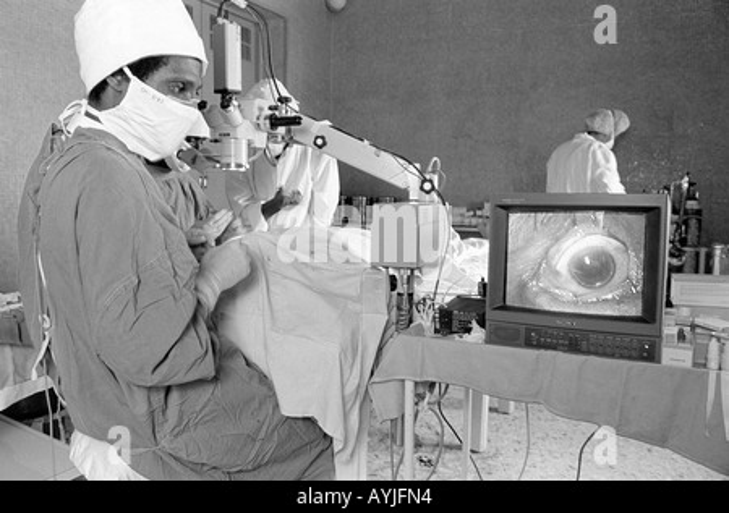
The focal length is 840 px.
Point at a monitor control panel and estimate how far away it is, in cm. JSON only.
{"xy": [575, 342], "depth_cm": 171.8}
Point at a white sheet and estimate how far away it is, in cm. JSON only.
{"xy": [313, 332], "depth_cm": 187.5}
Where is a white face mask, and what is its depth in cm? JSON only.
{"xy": [151, 120], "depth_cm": 176.5}
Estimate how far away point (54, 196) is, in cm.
160.2
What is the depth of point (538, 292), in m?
1.789
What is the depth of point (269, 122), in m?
2.174
